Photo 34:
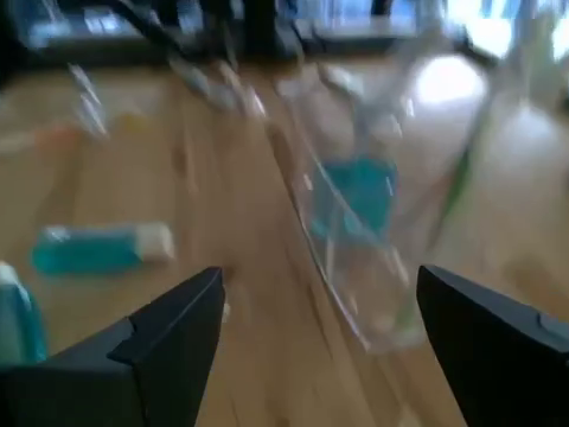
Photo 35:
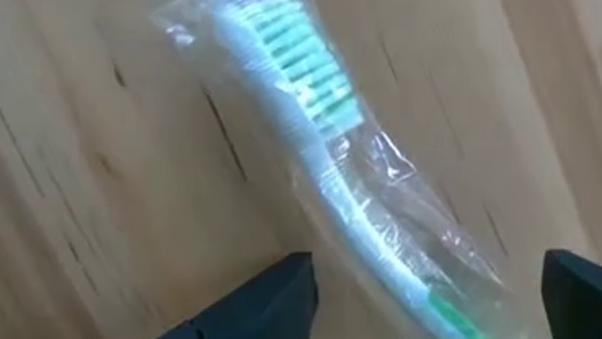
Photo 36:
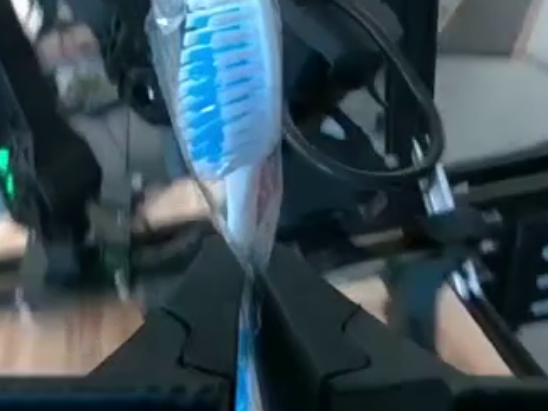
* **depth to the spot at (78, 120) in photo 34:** 0.441 m
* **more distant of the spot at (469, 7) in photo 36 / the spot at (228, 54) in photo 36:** the spot at (469, 7) in photo 36
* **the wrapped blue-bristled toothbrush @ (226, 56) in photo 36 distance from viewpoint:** 0.086 m
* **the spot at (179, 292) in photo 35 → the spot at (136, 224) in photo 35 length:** 0.013 m
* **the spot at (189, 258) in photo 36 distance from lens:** 0.582 m
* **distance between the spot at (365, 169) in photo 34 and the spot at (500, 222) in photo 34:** 0.156 m
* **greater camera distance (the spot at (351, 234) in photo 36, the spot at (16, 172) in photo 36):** the spot at (16, 172) in photo 36
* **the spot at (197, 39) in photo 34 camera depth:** 0.607 m
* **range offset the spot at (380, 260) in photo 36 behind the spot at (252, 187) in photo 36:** 0.215 m
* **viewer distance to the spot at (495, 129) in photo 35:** 0.090 m
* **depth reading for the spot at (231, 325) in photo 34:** 0.243 m
